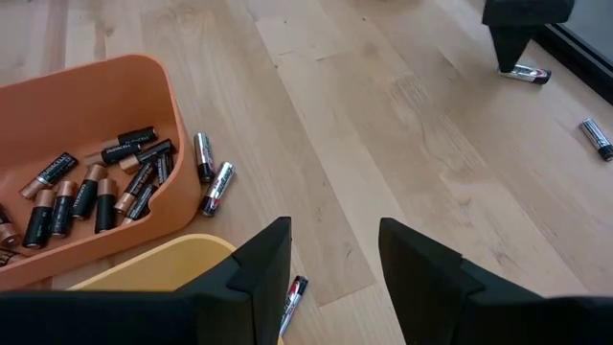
From the fingertips, how far forward (along the gripper axis) is the battery located at column 209, row 205?
[A] 76 mm [B] 446 mm [C] 138 mm [D] 248 mm
=> C
Would you say the battery located at column 209, row 205 is left or right of the gripper?
[A] right [B] left
=> B
Need to know: does aligning with the orange tray located at column 69, row 109 require a leftward move of the jaws?
[A] Yes [B] No
=> A
how far till the fingertips are even with the orange tray located at column 69, row 109
[A] 109 mm [B] 282 mm [C] 175 mm
=> C
Say whether I should move up or down, in my camera's view, to point at the orange tray located at column 69, row 109.
[A] up [B] down
=> A
